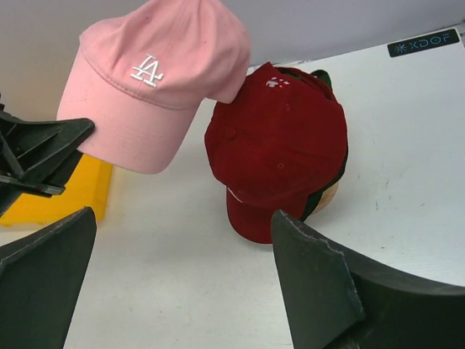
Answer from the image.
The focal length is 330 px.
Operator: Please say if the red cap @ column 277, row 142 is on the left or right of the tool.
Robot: right
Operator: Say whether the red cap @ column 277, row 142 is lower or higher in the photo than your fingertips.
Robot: higher
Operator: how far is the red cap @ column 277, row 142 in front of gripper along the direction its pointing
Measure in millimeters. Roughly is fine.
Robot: 201 millimeters
